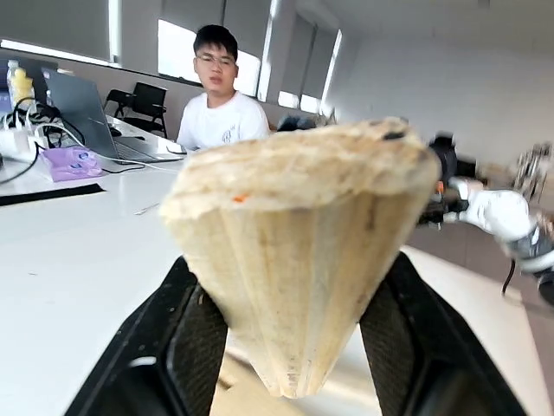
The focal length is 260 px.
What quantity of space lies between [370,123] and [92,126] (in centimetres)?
102.3

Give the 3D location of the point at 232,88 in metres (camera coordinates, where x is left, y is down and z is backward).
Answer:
(0.241, -0.607, -1.176)

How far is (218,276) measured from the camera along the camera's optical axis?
0.061 meters

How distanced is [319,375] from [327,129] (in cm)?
9.4

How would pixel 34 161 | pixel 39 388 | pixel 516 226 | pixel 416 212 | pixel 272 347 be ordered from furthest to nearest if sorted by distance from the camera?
pixel 34 161
pixel 516 226
pixel 39 388
pixel 272 347
pixel 416 212

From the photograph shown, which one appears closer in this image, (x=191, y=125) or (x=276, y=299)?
(x=276, y=299)

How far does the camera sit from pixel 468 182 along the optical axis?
380 mm

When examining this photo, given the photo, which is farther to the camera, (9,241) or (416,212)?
(9,241)

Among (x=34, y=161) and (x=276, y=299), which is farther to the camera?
(x=34, y=161)

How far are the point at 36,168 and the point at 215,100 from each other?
74.7cm

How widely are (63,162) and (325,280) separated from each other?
84.6 cm

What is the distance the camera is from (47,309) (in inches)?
13.06

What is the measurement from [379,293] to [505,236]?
1.326ft

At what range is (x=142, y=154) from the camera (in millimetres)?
956

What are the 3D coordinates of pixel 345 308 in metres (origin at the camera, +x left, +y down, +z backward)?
(-0.015, 0.021, -0.067)

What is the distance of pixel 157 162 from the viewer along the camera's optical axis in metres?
0.942

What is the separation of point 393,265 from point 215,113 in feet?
4.348

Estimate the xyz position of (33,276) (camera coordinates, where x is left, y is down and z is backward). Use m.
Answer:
(0.363, 0.073, -0.376)

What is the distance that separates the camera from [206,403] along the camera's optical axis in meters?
0.066

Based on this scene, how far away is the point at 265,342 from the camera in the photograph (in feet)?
0.266

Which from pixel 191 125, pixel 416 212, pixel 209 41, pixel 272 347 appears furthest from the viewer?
pixel 191 125

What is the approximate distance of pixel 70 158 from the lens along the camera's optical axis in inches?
26.48

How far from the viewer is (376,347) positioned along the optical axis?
0.229 feet
